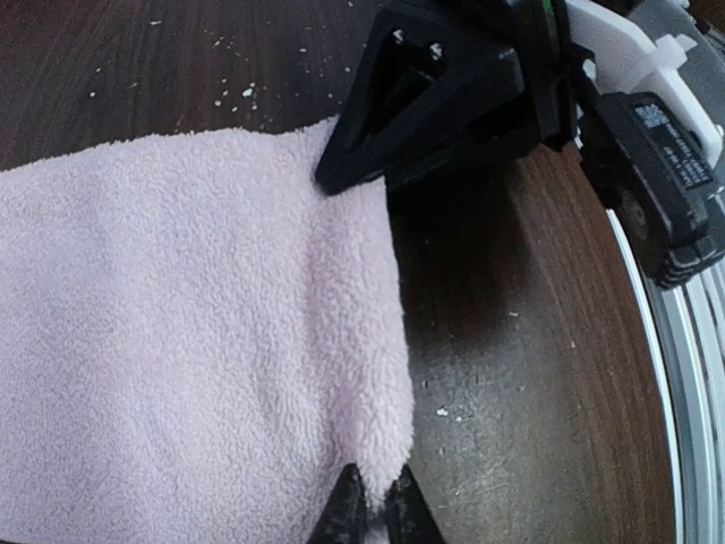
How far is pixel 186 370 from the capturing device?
0.112 metres

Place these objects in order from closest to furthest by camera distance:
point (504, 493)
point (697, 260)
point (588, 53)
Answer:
1. point (697, 260)
2. point (588, 53)
3. point (504, 493)

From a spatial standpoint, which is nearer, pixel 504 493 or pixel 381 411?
pixel 381 411

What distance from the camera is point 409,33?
0.117 meters

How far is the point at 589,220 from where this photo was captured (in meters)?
0.180

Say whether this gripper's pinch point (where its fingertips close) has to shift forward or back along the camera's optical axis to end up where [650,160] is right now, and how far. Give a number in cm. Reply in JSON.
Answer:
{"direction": "back", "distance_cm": 2.0}

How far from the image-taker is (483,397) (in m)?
0.140

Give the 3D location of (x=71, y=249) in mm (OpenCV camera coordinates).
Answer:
(-117, -13, 116)

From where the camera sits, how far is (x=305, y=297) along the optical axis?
12.4 cm

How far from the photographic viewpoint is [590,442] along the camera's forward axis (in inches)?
5.56

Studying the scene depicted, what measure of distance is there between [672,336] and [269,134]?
0.242 meters

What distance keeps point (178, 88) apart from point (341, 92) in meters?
0.085

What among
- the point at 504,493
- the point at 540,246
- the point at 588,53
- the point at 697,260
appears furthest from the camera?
the point at 540,246

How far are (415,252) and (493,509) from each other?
10.8 centimetres

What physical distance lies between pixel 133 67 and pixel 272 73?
0.083 meters

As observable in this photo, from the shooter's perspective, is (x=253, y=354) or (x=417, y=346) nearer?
(x=253, y=354)

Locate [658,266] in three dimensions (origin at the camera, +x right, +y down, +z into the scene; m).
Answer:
(0.076, -0.004, 0.082)

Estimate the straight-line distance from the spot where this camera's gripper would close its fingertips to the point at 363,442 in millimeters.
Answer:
11

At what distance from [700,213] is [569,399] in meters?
0.105

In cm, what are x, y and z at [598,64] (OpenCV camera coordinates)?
(7.2, -7.0, 9.3)

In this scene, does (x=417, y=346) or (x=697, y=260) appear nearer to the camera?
(x=697, y=260)

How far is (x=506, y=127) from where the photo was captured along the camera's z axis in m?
0.124

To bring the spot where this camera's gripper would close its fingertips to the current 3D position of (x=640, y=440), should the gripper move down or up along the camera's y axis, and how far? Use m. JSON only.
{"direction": "down", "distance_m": 0.024}

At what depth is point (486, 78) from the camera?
10.0 cm

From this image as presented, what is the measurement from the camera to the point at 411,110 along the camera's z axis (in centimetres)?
11.4

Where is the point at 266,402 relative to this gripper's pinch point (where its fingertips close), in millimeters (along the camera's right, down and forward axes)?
(-34, -16, 20)

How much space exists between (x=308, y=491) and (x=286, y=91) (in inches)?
6.81
